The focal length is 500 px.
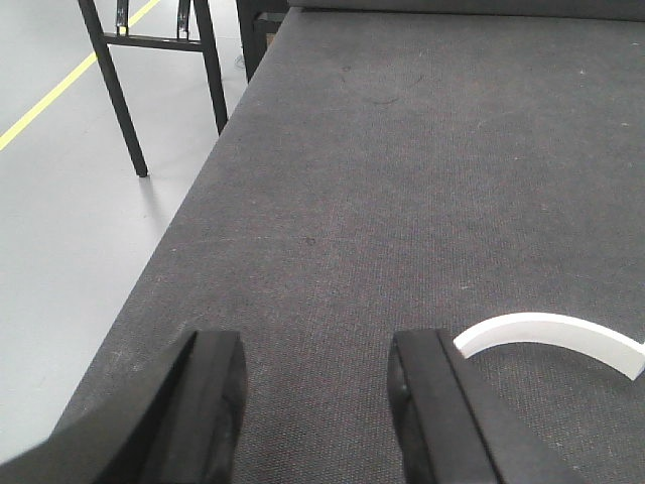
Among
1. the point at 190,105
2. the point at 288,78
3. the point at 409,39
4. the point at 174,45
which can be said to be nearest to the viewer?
the point at 288,78

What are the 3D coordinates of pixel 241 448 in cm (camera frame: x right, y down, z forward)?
(-4.3, 14.1, 30.6)

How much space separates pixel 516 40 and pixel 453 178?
1.202 ft

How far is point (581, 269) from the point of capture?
403 mm

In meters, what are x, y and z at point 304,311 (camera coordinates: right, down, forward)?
(-0.005, 0.071, 0.382)

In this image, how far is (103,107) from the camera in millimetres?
2408

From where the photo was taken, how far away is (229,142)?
57.0 cm

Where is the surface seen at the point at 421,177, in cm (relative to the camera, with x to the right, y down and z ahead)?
(11.1, -4.1, 50.2)

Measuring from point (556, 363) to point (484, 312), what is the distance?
0.06 meters

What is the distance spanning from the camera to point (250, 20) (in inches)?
59.16

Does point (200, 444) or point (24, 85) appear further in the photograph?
point (24, 85)

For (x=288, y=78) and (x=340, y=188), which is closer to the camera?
(x=340, y=188)

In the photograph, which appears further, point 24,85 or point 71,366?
point 24,85

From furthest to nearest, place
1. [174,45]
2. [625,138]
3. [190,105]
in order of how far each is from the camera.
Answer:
1. [190,105]
2. [174,45]
3. [625,138]

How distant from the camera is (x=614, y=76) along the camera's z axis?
25.65 inches

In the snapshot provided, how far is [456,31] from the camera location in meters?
0.78

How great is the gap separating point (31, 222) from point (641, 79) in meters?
1.84

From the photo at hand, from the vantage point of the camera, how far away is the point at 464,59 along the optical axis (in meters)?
0.70

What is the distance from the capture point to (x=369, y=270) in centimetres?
41.0

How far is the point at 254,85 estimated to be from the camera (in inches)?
26.56

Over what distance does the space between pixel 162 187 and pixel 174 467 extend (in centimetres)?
194.5

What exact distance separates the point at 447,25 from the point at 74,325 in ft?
4.19

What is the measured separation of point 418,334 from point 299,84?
60.0cm
